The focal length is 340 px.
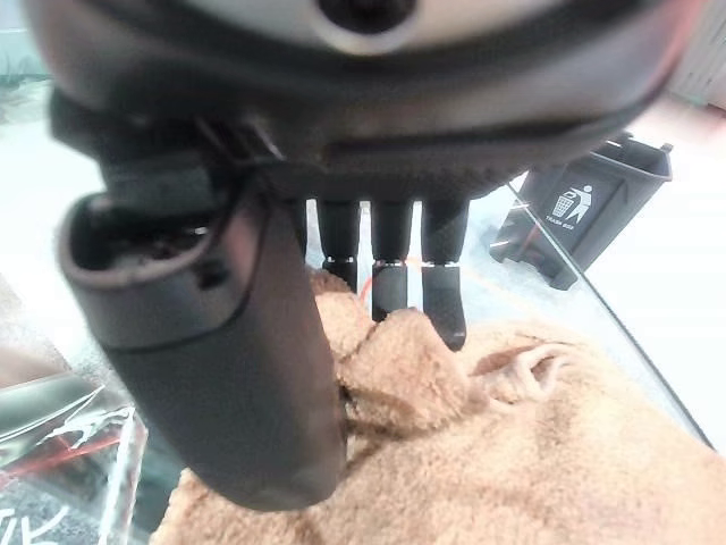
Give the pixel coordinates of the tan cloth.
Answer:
[487, 443]

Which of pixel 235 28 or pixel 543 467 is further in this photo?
pixel 543 467

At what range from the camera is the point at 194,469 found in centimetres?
7.1

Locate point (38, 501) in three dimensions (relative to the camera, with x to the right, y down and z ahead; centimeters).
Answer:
(-12.2, 8.2, 12.7)

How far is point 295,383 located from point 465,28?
0.212 ft

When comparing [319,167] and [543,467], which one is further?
[543,467]

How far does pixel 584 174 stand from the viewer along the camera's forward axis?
0.782 metres

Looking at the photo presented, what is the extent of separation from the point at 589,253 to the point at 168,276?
1.033m

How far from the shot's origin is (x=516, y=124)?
0.051 metres

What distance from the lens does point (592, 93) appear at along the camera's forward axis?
0.047m

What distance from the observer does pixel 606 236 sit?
2.755ft

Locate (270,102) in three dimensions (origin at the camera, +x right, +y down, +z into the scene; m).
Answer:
(-0.013, -0.025, 0.048)

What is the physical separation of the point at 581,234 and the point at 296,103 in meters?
0.990

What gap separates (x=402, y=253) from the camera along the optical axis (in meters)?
0.135

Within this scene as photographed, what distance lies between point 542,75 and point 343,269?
9.9 centimetres

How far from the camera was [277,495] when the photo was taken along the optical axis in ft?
0.266

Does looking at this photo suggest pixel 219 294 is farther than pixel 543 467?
No

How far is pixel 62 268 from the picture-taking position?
47 millimetres
